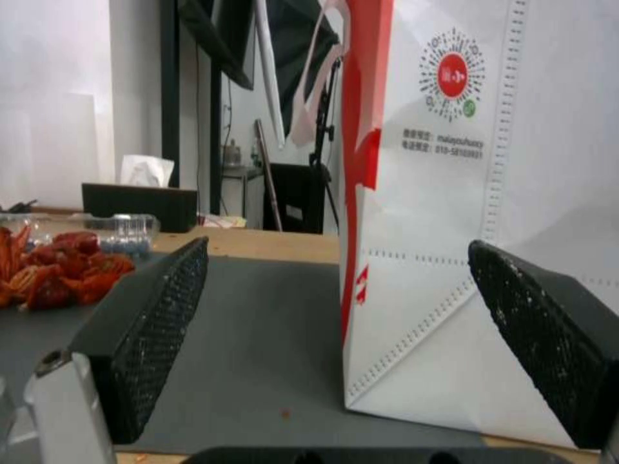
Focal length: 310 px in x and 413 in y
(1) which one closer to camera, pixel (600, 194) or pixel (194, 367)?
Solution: pixel (600, 194)
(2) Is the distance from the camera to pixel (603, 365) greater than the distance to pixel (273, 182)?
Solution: no
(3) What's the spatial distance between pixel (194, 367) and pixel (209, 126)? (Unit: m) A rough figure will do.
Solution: 1.18 m
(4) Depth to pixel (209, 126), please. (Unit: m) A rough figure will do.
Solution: 1.35 m
